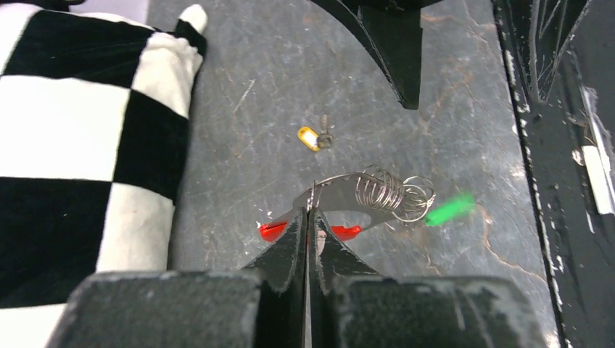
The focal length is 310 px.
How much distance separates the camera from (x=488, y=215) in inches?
13.58

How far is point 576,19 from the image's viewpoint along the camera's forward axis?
6.41 inches

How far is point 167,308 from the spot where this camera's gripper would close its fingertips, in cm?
11.9

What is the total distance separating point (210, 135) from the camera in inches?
22.17

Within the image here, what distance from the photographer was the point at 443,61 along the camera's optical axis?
0.408 metres

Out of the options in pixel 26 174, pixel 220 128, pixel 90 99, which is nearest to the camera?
pixel 26 174

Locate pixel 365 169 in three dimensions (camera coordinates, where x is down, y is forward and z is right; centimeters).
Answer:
(-0.8, 42.0, 7.1)

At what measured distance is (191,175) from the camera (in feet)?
1.841

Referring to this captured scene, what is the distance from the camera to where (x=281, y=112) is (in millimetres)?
505

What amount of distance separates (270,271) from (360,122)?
38.2cm

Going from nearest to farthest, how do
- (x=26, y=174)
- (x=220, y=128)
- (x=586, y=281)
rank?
(x=586, y=281), (x=26, y=174), (x=220, y=128)

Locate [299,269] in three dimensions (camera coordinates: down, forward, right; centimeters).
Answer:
(2.5, 8.4, -0.4)

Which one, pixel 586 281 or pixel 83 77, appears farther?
pixel 83 77

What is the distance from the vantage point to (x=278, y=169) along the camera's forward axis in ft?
1.583

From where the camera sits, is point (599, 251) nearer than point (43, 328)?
Yes

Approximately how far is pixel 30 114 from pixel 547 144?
631 millimetres

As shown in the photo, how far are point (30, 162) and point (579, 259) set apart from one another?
0.630 m

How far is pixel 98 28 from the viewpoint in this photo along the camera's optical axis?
19.34 inches

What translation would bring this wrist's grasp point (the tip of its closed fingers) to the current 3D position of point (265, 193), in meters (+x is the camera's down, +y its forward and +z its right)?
(0.011, 0.333, -0.071)

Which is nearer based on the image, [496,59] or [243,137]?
[496,59]

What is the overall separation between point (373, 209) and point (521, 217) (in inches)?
6.35

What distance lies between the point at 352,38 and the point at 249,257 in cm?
36.8

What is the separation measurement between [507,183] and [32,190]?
56.4 cm

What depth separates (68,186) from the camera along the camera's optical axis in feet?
1.310

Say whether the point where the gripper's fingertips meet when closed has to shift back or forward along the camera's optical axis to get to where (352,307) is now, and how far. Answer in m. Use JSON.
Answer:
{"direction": "back", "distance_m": 0.117}

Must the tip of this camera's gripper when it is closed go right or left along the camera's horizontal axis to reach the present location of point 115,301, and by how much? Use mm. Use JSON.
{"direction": "left", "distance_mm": 18}

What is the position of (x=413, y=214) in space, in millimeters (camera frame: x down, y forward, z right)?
(48, 379, 123)
